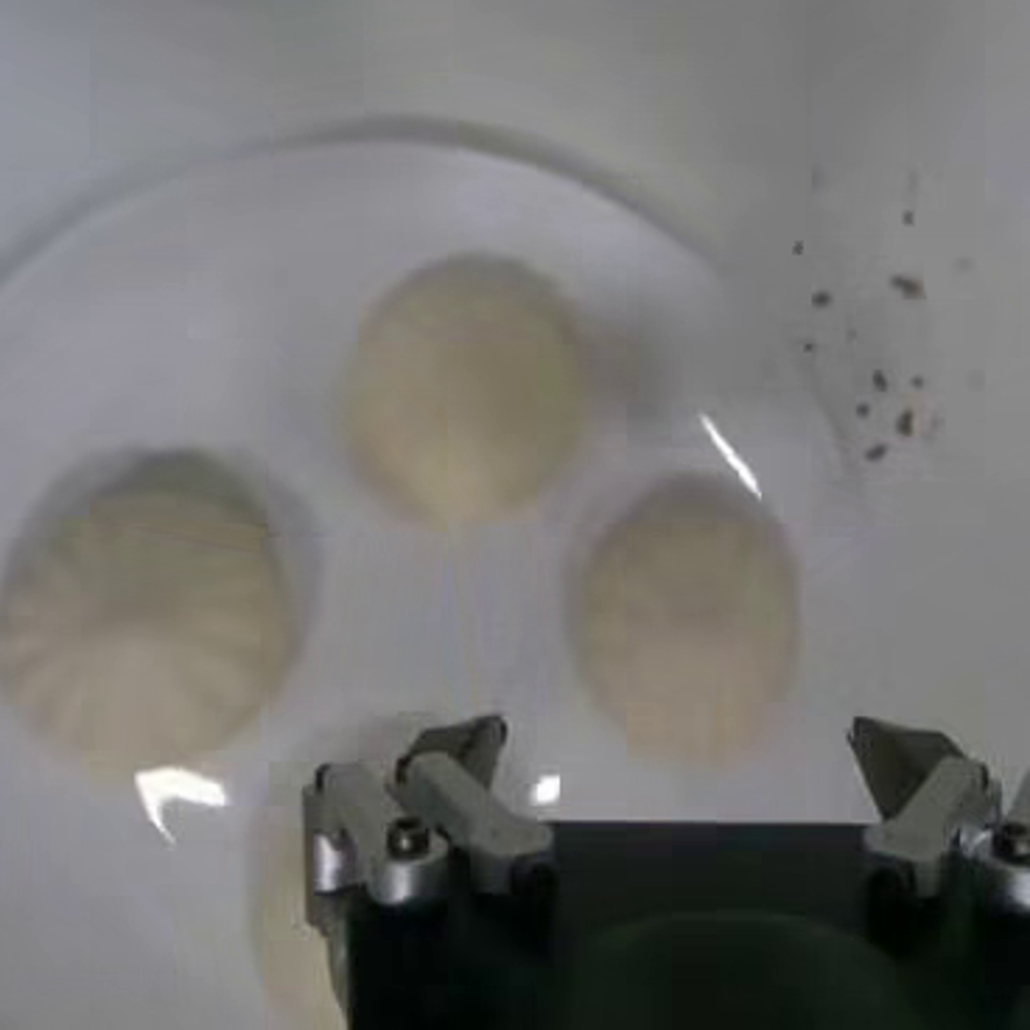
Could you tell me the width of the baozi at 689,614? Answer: 8.4cm.
